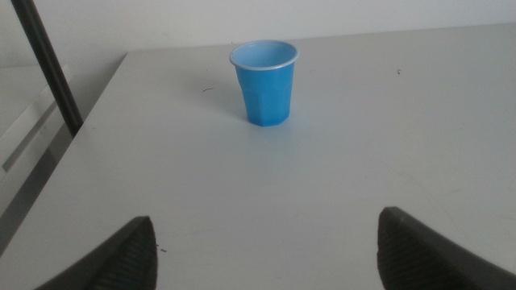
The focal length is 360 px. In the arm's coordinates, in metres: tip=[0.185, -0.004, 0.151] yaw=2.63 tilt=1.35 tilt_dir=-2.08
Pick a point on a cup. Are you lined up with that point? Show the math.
Cup: at (265, 83)
Going straight down, the gripper lands: below the image
Offset right in the image ≈ 0.003 m
Offset up in the image ≈ 0.255 m
Image right, in the arm's axes = (cos(yaw), sin(yaw)) = (cos(2.63), sin(2.63)) = (-0.872, 0.490)
Image up, in the arm's axes = (-sin(yaw), cos(yaw)) = (-0.490, -0.872)
Move = offset right * image right + offset up * image up = 0.003 * (-0.872, 0.490) + 0.255 * (-0.490, -0.872) = (-0.128, -0.221) m
New position = tip + move = (0.185, -0.004) + (-0.128, -0.221) = (0.057, -0.225) m
Length of the move = sqrt((-0.128)^2 + (-0.221)^2) = 0.255 m
Lined up (within 0.02 m)? 0.255 >= 0.02, so no
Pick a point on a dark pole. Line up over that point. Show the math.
Dark pole: at (48, 68)
Going straight down, the gripper lands: below the image
Offset right in the image ≈ -0.234 m
Offset up in the image ≈ 0.304 m
Image right, in the arm's axes = (cos(yaw), sin(yaw)) = (cos(2.63), sin(2.63)) = (-0.872, 0.490)
Image up, in the arm's axes = (-sin(yaw), cos(yaw)) = (-0.490, -0.872)
Move = offset right * image right + offset up * image up = -0.234 * (-0.872, 0.490) + 0.304 * (-0.490, -0.872) = (0.055, -0.380) m
New position = tip + move = (0.185, -0.004) + (0.055, -0.380) = (0.240, -0.384) m
Length of the move = sqrt(0.055^2 + (-0.380)^2) = 0.384 m
Lined up already (within 0.02 m)? 0.384 >= 0.02, so no
